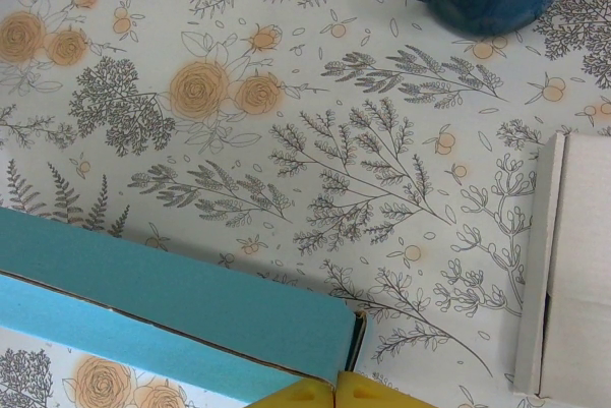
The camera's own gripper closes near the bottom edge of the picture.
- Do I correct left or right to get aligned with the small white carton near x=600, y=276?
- Right.
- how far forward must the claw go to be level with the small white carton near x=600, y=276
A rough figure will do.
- 4 inches.
